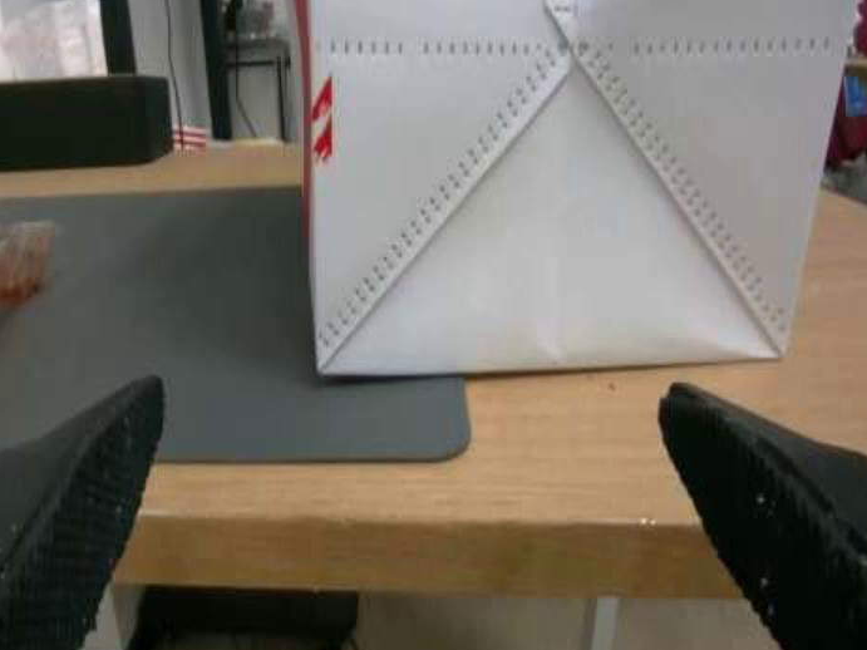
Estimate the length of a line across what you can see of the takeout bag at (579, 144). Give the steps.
Real size ≈ 20.0 cm
Opposite edges: (304, 144), (824, 144)
Size in pixels = 824 − 304 = 520 px
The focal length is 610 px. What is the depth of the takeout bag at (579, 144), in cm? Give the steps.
Distance = focal length × real size ÷ size in pixels = 610 × 20.0 ÷ 520 = 23.5 cm
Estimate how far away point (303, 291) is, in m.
0.330
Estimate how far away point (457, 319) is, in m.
0.236
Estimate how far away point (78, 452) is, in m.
0.091
